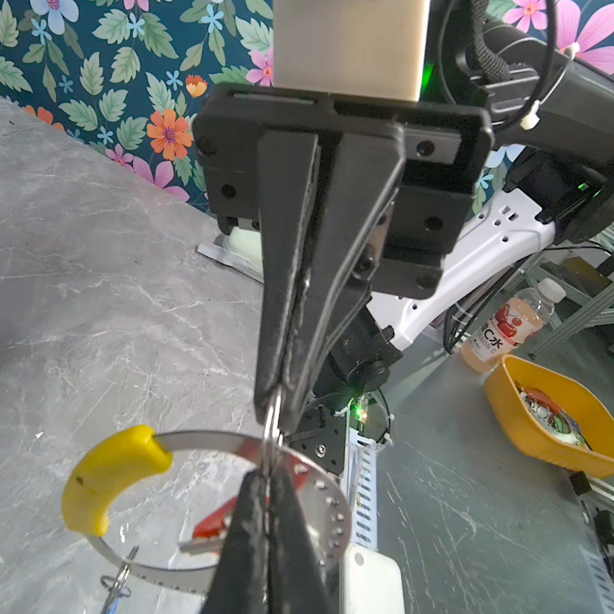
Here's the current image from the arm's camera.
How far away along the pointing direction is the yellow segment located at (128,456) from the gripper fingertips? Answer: ~0.7 inches.
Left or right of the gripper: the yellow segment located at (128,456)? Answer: Left.
